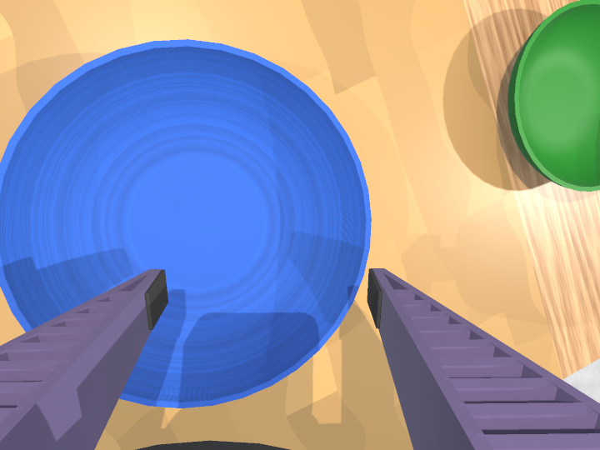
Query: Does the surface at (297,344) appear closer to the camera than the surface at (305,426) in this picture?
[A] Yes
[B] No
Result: [A]
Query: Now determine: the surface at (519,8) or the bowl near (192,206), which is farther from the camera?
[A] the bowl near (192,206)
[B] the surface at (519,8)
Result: [B]
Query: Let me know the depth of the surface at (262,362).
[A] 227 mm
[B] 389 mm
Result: [A]
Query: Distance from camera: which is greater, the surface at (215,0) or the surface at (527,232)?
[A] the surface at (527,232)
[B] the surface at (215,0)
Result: [A]
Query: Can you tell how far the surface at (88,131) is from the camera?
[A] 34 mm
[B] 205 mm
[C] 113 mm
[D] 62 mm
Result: [B]
